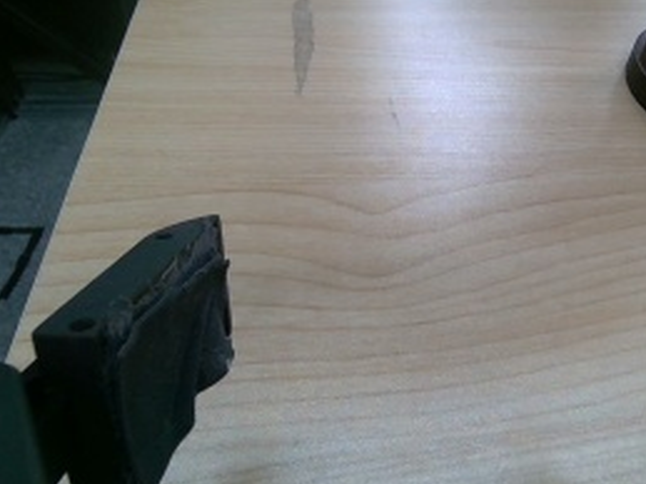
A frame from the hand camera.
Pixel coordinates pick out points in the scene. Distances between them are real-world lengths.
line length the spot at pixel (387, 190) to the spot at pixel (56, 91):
149 centimetres
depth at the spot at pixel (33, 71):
141 centimetres
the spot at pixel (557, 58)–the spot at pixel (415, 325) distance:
17 centimetres
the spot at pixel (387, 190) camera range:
18 centimetres
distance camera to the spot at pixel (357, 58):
23 centimetres
